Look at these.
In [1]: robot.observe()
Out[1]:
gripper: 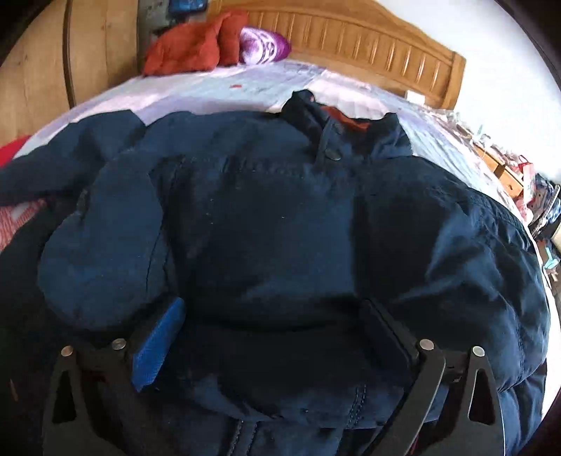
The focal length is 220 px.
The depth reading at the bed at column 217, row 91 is 47 cm.
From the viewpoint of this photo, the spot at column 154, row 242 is 11 cm away.
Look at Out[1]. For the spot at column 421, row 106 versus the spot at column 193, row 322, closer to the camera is the spot at column 193, row 322.
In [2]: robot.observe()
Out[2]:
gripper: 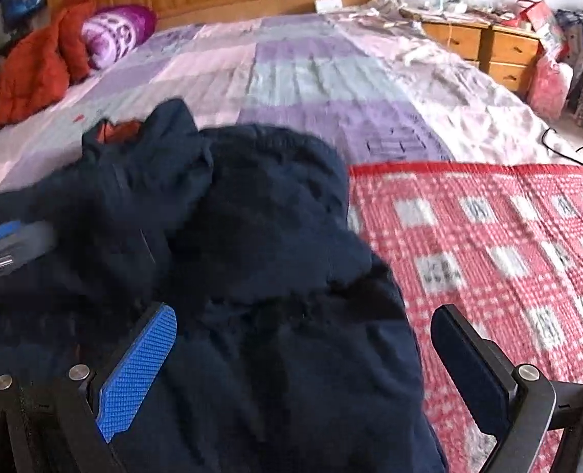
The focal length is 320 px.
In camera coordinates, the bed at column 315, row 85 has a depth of 59 cm.
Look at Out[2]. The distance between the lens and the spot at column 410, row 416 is 15 cm.
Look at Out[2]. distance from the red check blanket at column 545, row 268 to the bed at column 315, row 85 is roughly 53 cm
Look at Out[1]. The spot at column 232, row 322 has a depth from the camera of 10 cm.
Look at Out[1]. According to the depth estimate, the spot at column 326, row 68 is 113 cm from the camera.
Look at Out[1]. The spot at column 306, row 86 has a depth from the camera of 63 cm.
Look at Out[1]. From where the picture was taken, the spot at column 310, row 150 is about 21 cm away.
